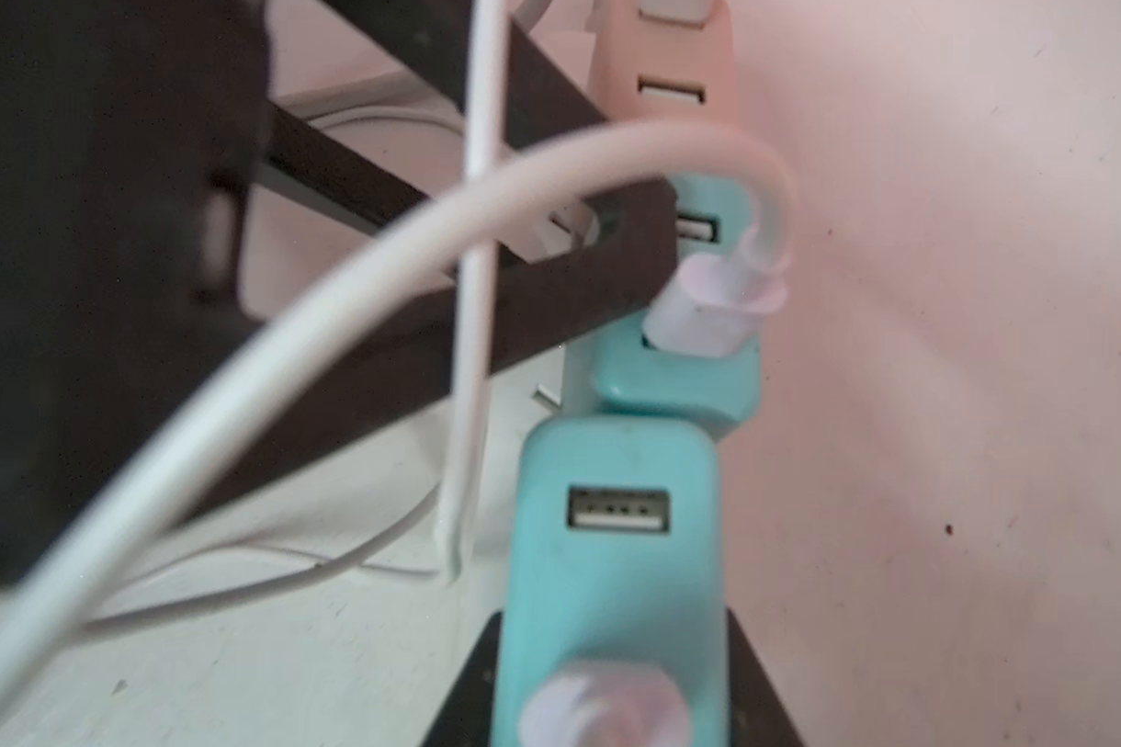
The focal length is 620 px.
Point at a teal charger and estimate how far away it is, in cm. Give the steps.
Location: (618, 576)
Opposite edges: (504, 609), (725, 626)
Size in the image = √((725 − 504)² + (626 − 609)²) = 222 px
Actual size ≈ 2.6 cm
Depth = focal length × actual size / size in the image = 620 × 2.6 / 222 = 7.3 cm
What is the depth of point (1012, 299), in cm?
18.0
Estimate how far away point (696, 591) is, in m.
0.073
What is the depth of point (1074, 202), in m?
0.198
